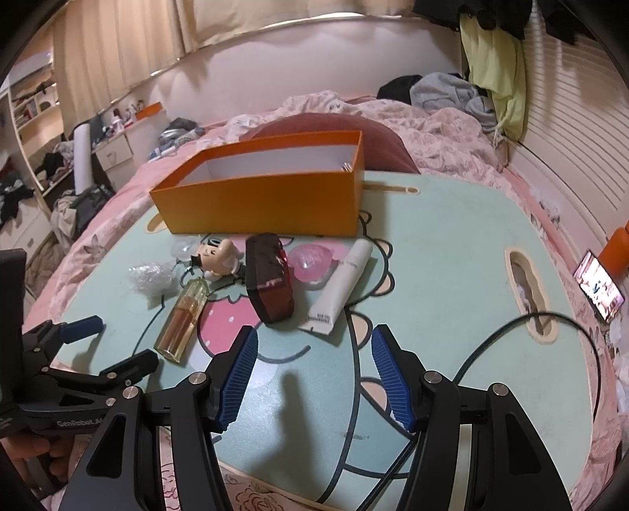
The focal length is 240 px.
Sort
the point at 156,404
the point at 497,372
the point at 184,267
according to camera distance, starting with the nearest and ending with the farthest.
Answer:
the point at 156,404
the point at 497,372
the point at 184,267

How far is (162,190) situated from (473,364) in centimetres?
32.5

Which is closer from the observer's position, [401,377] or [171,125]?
[401,377]

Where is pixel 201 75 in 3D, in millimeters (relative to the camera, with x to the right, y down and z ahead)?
(-674, -1155, 994)

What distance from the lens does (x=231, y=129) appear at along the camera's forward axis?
0.775 metres

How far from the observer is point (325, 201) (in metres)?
0.196

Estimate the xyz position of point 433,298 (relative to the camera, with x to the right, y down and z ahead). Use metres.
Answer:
(0.088, 0.023, 0.163)

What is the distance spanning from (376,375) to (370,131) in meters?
0.333

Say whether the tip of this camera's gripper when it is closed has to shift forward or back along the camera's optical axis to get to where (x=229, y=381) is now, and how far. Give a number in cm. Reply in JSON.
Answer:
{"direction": "back", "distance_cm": 5.4}

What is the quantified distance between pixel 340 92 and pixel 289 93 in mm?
281

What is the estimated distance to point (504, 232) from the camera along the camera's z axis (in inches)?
7.86

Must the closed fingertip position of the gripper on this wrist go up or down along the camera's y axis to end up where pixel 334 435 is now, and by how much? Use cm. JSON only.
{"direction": "down", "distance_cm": 5.5}

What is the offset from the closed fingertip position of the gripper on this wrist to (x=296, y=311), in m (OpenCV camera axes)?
(-0.014, -0.005, 0.043)

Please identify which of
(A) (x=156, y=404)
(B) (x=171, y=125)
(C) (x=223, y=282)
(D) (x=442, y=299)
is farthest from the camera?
(B) (x=171, y=125)

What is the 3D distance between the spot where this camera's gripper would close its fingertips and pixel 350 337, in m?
0.033

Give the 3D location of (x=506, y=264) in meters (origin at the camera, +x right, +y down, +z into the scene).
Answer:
(0.176, -0.002, 0.170)

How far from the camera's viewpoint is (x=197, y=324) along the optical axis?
0.567 feet

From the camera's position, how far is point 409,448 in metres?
0.095

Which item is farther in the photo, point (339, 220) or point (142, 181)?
point (142, 181)

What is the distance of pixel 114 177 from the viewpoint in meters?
1.124

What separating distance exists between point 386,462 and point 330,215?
187mm

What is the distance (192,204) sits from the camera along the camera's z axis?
0.230m

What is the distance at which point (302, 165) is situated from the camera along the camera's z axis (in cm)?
30.1

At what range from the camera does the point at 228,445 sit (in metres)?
0.107

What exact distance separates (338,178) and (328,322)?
0.108m

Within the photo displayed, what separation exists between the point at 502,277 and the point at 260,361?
0.205m

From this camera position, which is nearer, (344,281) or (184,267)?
(344,281)
